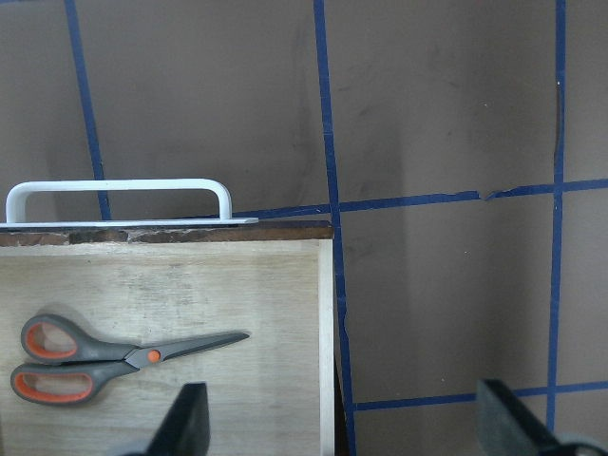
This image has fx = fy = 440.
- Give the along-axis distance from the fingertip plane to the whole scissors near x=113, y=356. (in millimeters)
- ~194 mm
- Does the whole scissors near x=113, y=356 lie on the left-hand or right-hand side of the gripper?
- Left
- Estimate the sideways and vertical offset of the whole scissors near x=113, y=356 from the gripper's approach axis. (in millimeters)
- 170 mm to the left / 65 mm down
